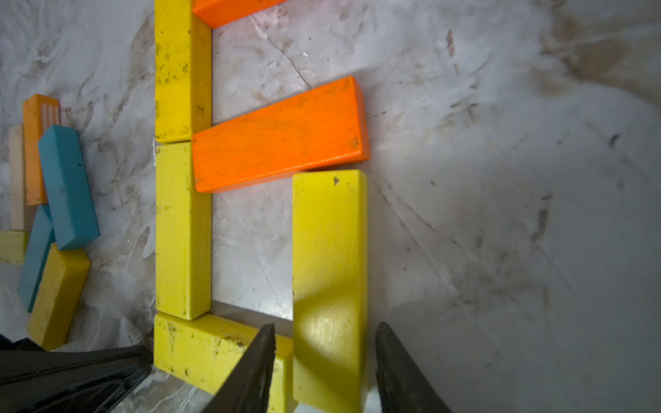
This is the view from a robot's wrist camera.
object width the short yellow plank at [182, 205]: 3 centimetres
